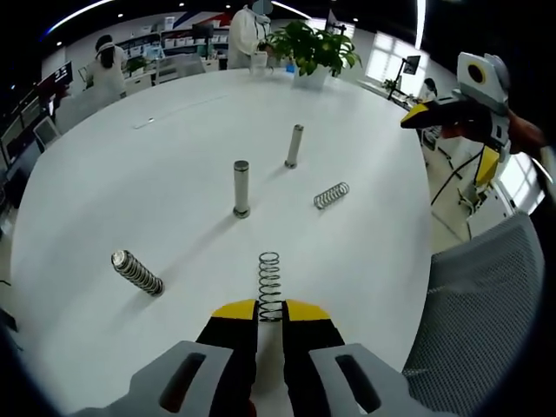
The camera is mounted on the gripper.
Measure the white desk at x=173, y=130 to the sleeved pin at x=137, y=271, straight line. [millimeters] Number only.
294
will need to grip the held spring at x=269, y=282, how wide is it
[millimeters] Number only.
17
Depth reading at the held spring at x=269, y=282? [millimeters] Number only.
141
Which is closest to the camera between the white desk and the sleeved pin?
sleeved pin
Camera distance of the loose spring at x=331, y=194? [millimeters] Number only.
207
